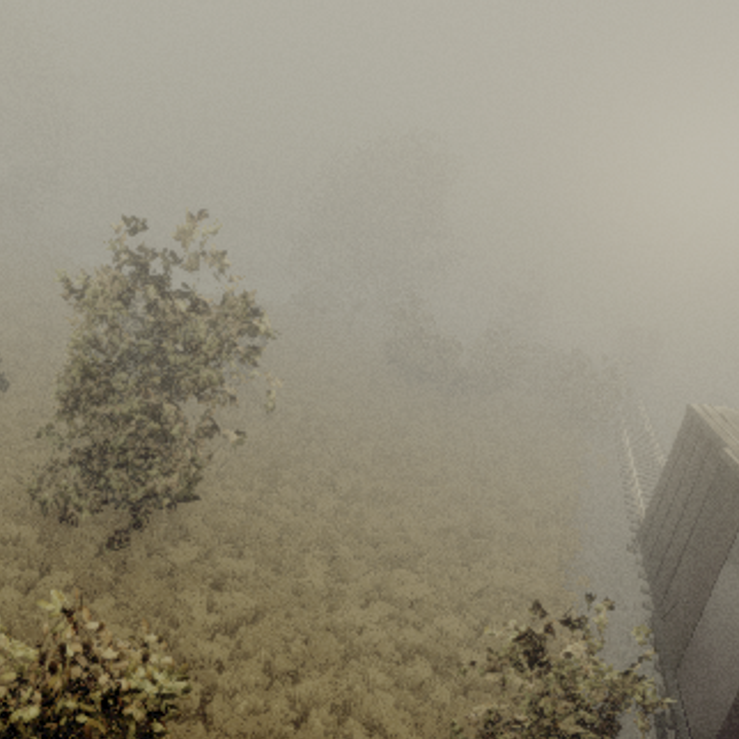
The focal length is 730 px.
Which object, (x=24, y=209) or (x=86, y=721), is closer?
(x=86, y=721)

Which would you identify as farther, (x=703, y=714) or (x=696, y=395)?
(x=696, y=395)

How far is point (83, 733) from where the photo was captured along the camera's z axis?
5799 millimetres

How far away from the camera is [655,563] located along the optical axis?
16.8m

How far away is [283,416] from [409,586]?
12.7 m

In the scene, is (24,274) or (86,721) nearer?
(86,721)

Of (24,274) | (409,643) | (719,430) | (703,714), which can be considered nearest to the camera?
(703,714)

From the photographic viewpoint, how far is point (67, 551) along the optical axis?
42.4 feet

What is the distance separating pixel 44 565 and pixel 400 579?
7797 millimetres

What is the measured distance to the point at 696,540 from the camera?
46.3 ft

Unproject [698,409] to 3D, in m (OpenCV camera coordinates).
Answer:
(7.69, 1.04, 18.55)

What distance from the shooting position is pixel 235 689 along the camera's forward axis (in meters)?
11.5

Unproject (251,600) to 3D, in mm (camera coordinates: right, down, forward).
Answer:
(-2284, 4415, 13550)

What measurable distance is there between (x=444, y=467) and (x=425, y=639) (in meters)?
12.8

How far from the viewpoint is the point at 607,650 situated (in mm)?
15865

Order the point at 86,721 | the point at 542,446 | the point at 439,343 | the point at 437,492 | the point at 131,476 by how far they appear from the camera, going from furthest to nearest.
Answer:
the point at 439,343, the point at 542,446, the point at 437,492, the point at 131,476, the point at 86,721

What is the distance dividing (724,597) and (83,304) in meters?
14.9

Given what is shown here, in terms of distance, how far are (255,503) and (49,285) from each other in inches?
1154
